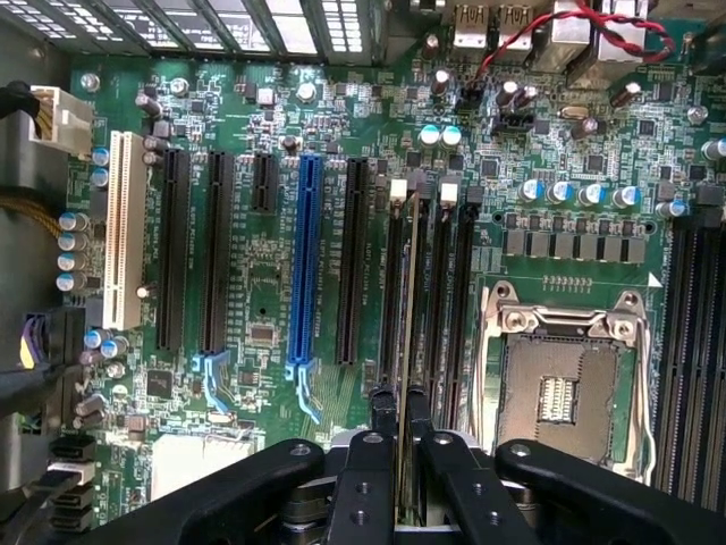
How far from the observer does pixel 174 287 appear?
0.200 metres

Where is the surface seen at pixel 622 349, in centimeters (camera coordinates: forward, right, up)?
(19.5, 11.4, -3.1)

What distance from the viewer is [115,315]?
19.4 centimetres

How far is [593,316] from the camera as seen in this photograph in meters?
0.196

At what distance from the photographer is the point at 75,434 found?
211 millimetres

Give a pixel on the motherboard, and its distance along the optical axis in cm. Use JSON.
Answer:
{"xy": [261, 283], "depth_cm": 20.5}

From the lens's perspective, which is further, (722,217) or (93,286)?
(93,286)

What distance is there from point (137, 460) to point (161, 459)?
0.068 ft

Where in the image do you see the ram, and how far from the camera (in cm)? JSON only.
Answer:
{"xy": [408, 283], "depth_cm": 19.4}

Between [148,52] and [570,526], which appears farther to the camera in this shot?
[148,52]

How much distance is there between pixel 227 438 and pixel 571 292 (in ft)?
0.552

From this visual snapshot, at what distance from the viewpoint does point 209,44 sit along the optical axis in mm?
191

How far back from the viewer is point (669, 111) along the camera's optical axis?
0.636 ft

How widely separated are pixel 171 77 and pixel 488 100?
14.4cm

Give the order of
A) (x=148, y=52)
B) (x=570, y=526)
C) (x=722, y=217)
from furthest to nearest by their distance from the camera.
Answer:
1. (x=148, y=52)
2. (x=722, y=217)
3. (x=570, y=526)

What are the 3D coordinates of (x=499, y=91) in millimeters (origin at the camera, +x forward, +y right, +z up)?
(196, 61, 82)

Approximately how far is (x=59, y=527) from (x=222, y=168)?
184 mm

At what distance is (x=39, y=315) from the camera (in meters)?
0.186

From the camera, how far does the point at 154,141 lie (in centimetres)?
19.3

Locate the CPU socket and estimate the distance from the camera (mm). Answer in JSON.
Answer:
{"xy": [562, 385], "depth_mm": 199}
